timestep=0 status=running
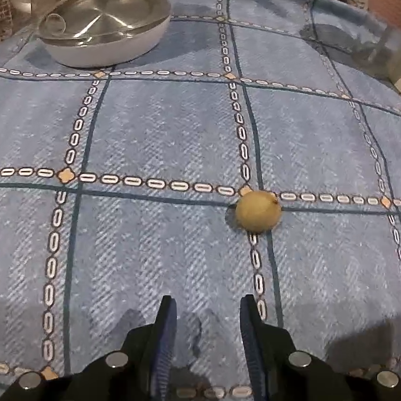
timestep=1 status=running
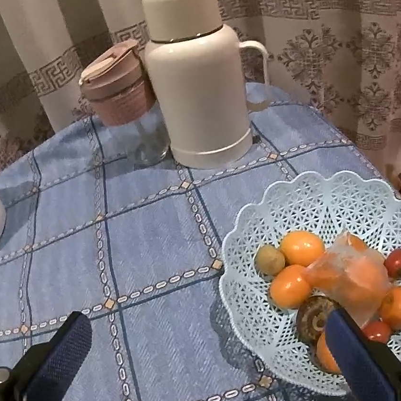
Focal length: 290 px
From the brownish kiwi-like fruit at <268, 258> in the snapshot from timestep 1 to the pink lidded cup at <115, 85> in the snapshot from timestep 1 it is 26 cm.
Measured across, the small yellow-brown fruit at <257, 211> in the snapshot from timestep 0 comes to 3 cm.
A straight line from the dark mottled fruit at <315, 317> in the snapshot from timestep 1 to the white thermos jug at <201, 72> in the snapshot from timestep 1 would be 28 cm long.
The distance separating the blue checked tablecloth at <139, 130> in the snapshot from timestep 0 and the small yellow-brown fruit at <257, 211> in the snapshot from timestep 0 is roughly 11 cm.
